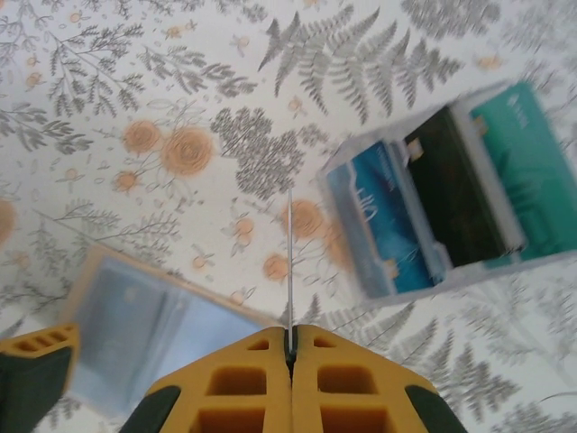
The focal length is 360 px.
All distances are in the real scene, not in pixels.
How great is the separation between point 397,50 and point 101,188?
0.260m

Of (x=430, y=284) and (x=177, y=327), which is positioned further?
(x=177, y=327)

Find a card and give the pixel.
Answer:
(290, 271)

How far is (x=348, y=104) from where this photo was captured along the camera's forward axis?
276 millimetres

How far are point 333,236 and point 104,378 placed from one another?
0.193m

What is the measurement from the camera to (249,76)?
0.289m

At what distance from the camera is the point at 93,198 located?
282mm

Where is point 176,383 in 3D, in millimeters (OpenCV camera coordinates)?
(-21, 30, 64)

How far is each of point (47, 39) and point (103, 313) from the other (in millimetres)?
251

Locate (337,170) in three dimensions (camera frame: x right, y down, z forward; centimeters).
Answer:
(3.3, -3.0, 24.2)

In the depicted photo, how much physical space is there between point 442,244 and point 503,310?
0.265ft

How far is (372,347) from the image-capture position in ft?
0.783

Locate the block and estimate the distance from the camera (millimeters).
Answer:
(442,207), 203 millimeters

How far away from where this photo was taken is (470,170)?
19.0 cm

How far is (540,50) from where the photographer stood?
26.8 cm

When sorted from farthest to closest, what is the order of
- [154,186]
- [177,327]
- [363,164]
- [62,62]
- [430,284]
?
[62,62] → [154,186] → [177,327] → [363,164] → [430,284]

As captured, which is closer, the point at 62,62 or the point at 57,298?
the point at 57,298

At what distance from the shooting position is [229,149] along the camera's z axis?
10.95 inches

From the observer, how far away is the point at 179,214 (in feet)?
0.891
